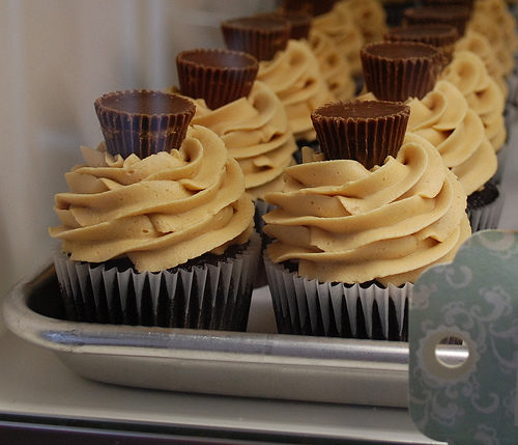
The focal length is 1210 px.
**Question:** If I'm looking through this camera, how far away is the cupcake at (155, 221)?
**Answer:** 41.8 cm

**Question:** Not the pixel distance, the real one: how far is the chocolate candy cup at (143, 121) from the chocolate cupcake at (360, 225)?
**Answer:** 8.2 cm

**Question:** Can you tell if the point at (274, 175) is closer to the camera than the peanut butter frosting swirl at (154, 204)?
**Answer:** No

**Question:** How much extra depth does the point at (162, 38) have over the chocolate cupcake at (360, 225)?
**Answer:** 13.3 cm

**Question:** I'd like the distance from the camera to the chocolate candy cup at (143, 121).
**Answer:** 41.4 cm

